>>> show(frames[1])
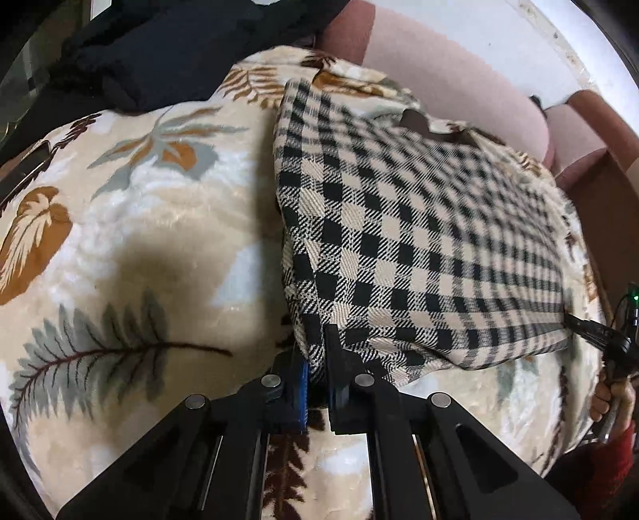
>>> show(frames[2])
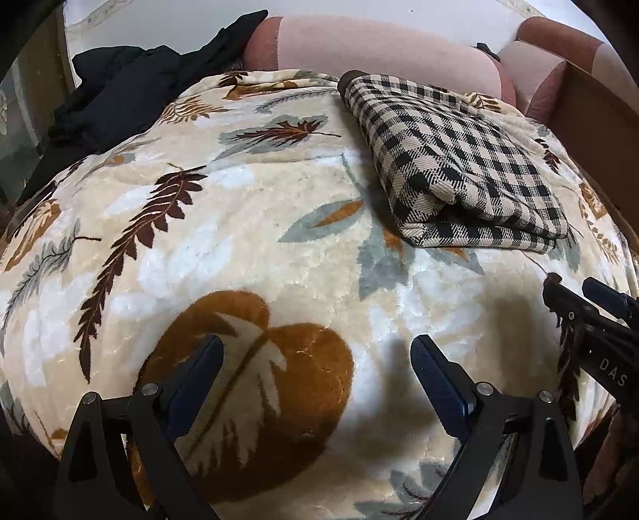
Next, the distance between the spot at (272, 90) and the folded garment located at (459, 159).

435 millimeters

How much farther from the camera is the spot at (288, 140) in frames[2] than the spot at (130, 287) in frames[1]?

147 millimeters

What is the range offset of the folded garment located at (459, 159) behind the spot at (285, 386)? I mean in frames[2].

66 millimeters

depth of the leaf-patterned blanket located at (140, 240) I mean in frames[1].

119 millimeters

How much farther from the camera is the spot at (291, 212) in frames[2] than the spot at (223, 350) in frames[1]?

68 millimeters

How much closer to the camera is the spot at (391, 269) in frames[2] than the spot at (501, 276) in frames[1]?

25 millimeters

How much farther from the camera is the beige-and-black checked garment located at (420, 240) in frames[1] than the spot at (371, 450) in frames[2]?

61 millimeters

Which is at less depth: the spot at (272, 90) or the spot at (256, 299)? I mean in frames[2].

The spot at (256, 299)

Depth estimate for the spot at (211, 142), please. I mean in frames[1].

185 millimeters

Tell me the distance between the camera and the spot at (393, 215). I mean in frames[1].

153 millimeters

